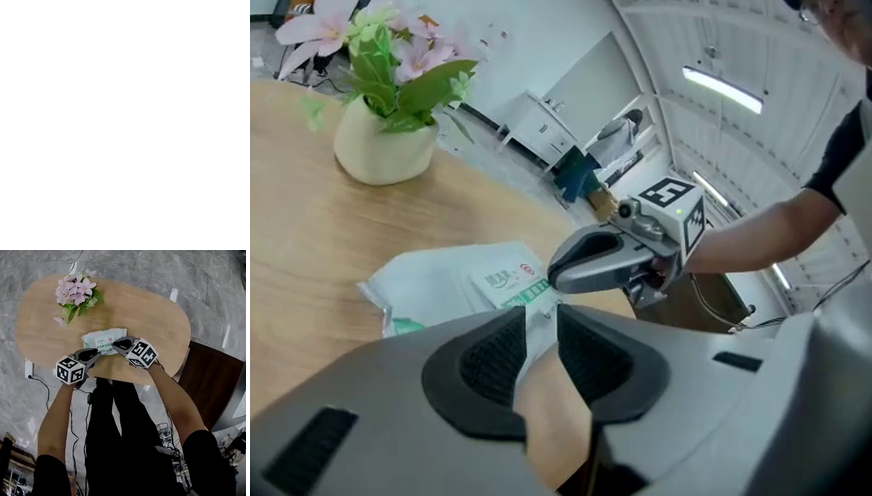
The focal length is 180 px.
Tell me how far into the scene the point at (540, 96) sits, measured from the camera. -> approx. 216.1 centimetres
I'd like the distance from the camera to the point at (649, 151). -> approx. 437.3 centimetres
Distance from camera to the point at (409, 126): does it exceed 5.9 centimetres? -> yes
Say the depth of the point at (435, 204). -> approx. 19.8 centimetres
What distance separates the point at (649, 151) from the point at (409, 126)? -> approx. 562.1 centimetres
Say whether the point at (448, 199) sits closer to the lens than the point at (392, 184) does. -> no
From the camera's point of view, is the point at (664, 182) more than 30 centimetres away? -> no
